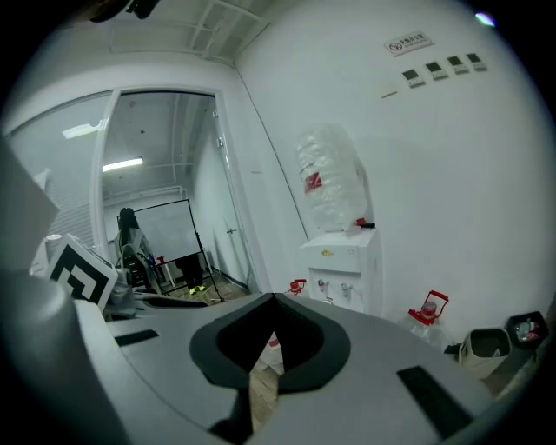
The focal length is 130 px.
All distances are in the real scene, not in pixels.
how far is it the spot at (x=260, y=242) to the spot at (x=383, y=257)
Answer:
approx. 792 mm
Range to the spot at (x=281, y=235)?
Answer:
approx. 1030 mm
Depth of the spot at (x=383, y=257) from the viewer?
Answer:
approx. 548 mm
